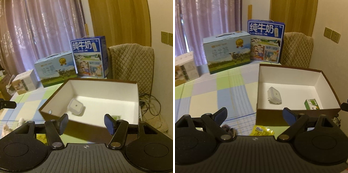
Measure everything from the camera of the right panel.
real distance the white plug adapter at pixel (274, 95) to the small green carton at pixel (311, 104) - 181 millimeters
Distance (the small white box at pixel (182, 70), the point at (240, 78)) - 342 millimeters
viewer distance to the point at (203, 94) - 435 millimeters
